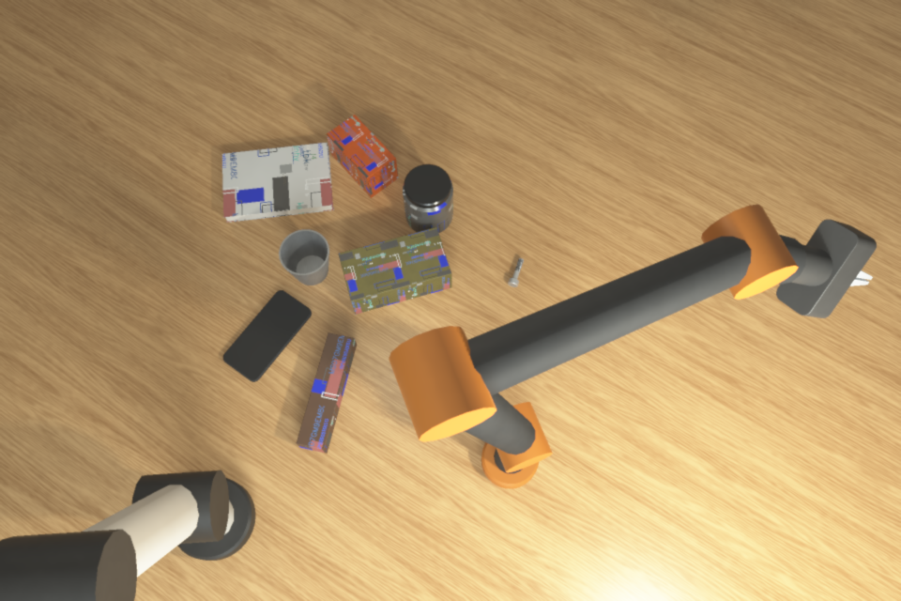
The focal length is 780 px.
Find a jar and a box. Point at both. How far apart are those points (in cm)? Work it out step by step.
Jar: pixel (428, 198), depth ≈ 132.4 cm
Box: pixel (362, 156), depth ≈ 140.2 cm
Difference in the image plane ≈ 14.9 cm
Depth difference = 140.2 - 132.4 = 7.8 cm
Distance = √(difference in the image plane² + depth difference²) = √(14.9² + 7.8²) = 16.8 cm
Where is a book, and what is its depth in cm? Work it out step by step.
Position in the image: (277, 182)
Edges: (223, 188), (330, 176)
Span in the image = √((330 - 223)² + (188 - 176)²) = 108 px
Real span ≈ 20.0 cm
Depth = focal length · real span / span in the image = 780 · 20.0 / 108 = 144.4 cm
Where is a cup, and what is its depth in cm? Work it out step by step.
Position in the image: (305, 256)
Edges: (304, 229), (304, 284)
Span in the image = 284 - 229 = 55 px
Real span ≈ 9.7 cm
Depth = focal length · real span / span in the image = 780 · 9.7 / 55 = 137.6 cm
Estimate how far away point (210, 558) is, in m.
1.193
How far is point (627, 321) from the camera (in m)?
0.730
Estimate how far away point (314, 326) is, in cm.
136.4
